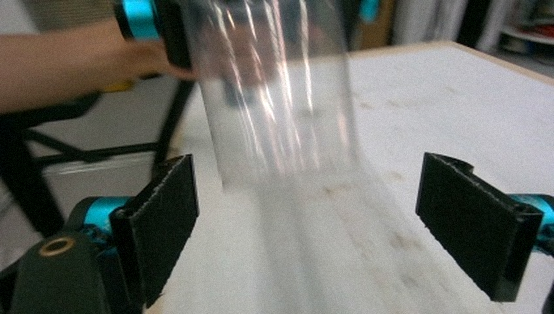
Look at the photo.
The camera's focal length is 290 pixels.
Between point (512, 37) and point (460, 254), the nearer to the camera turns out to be point (460, 254).
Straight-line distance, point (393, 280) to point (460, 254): 12.6 centimetres.
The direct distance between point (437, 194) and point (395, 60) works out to 48.8 centimetres.
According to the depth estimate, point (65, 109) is 35.6 centimetres from the camera.
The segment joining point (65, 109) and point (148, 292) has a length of 38.4 centimetres.
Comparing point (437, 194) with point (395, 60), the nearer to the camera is point (437, 194).
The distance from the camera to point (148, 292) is 6.7 centimetres.
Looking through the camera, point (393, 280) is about 18.8 centimetres away.
